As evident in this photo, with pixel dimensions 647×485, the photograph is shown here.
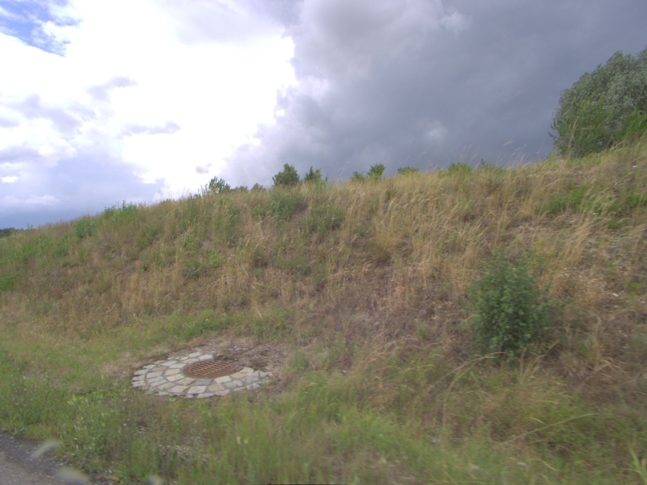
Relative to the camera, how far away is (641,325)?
4.69 m

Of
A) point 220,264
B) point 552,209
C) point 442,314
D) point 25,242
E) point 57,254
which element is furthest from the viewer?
point 25,242

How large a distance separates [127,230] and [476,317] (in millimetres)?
11611

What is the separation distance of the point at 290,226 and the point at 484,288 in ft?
16.1

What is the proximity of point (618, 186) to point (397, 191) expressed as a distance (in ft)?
12.8

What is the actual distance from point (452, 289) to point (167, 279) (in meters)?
6.33

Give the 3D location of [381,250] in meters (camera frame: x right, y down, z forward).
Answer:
(1.04, 0.14, 7.25)

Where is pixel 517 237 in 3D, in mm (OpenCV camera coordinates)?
(3153, -77, 6681)

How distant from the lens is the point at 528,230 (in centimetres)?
671

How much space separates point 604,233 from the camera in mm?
6272

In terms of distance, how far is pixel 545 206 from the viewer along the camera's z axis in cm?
689

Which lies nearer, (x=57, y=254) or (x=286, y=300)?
(x=286, y=300)

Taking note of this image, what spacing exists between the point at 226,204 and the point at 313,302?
19.1 feet

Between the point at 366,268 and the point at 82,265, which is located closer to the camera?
the point at 366,268

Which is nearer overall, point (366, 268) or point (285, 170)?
point (366, 268)

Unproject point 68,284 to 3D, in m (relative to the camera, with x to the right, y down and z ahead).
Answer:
(-7.35, 1.17, 10.99)

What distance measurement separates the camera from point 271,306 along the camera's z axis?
6819mm

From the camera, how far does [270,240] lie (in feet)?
29.5

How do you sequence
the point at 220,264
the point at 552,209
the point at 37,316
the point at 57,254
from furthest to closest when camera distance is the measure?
the point at 57,254
the point at 37,316
the point at 220,264
the point at 552,209

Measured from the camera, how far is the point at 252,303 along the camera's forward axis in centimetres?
706

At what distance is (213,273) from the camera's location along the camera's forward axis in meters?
8.56

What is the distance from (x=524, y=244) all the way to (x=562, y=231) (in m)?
0.67

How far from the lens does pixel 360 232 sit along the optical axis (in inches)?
316
